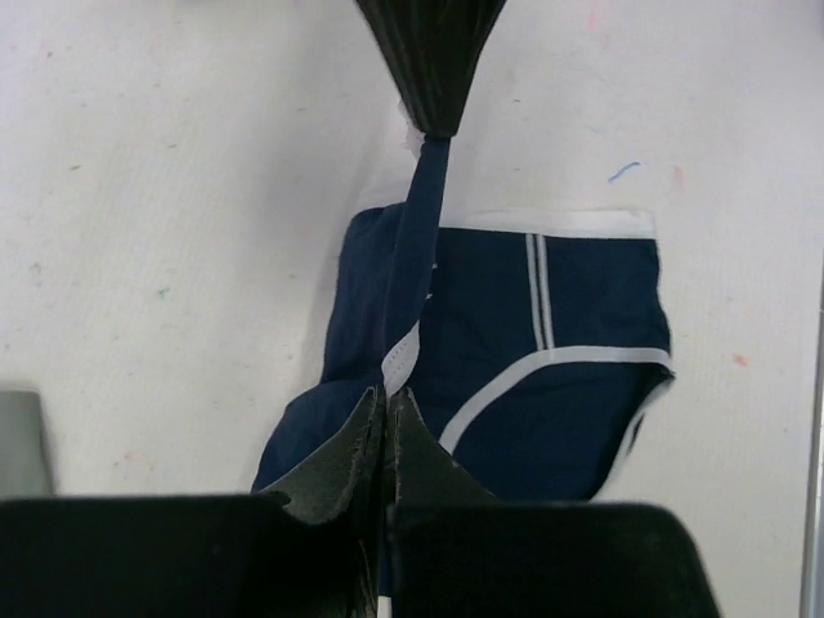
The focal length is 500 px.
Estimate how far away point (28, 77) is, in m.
0.286
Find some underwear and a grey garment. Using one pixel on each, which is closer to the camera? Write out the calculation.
Underwear: pixel (519, 321), depth ≈ 28.2 cm
Grey garment: pixel (23, 464), depth ≈ 24.0 cm
Comparison: 24.0 < 28.2
Answer: grey garment
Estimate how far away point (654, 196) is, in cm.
30.6
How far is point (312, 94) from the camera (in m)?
0.299
